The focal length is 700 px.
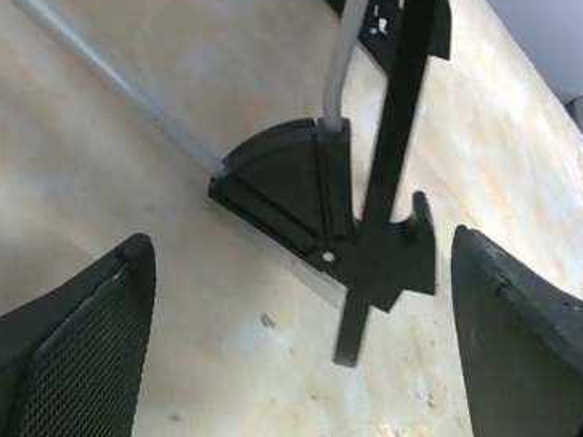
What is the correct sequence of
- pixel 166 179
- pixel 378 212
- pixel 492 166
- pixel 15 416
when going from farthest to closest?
pixel 492 166, pixel 166 179, pixel 378 212, pixel 15 416

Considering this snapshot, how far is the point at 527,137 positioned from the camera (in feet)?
1.518

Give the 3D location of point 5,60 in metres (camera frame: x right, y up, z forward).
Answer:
(-0.068, 0.038, 0.164)

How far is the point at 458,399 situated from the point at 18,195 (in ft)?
0.599

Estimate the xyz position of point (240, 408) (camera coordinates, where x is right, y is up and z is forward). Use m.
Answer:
(-0.013, -0.048, 0.183)

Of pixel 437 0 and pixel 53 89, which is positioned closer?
pixel 437 0

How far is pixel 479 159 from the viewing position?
0.380 m

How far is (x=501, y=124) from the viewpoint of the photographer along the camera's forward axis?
0.432 meters

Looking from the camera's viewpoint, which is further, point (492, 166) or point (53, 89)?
point (492, 166)

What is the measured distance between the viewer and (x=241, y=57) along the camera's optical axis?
0.240 m

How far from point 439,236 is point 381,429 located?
107mm

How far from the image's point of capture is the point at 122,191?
0.582 feet

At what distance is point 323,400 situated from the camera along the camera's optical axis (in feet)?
0.682

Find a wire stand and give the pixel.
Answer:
(79,37)

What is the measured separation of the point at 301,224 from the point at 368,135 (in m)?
0.099

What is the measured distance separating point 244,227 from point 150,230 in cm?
3.7

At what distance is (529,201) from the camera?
41.6 cm

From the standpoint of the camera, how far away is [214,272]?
19.3cm
